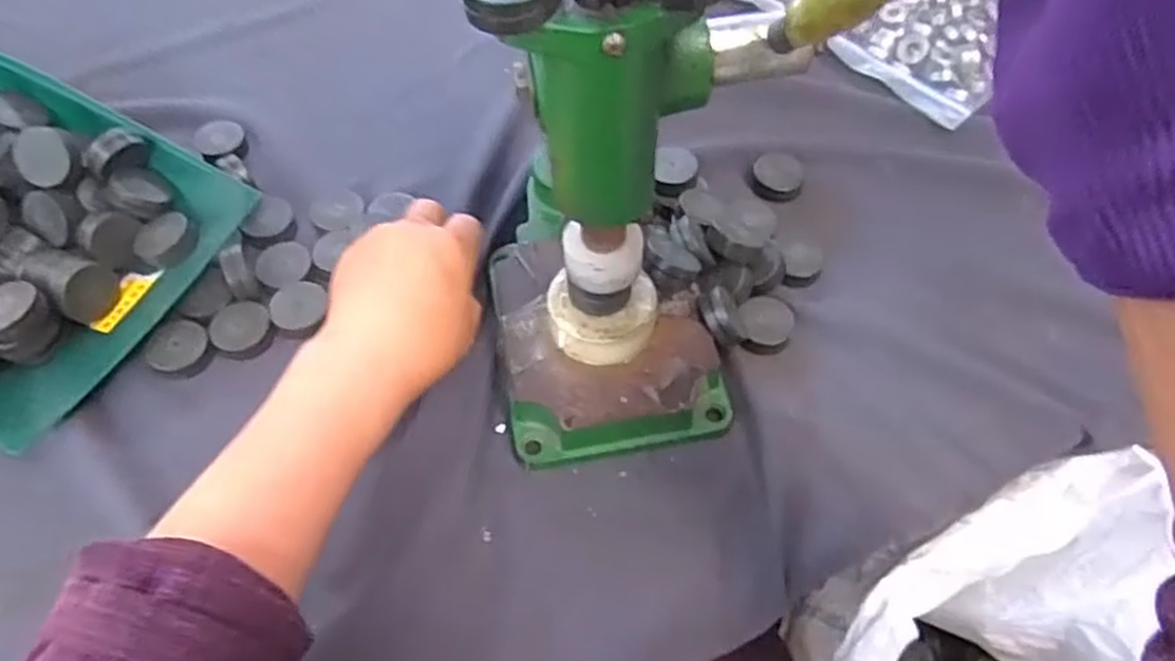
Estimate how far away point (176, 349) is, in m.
0.451
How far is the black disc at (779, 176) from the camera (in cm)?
52.4
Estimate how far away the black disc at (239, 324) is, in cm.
45.8
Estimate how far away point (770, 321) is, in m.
0.450
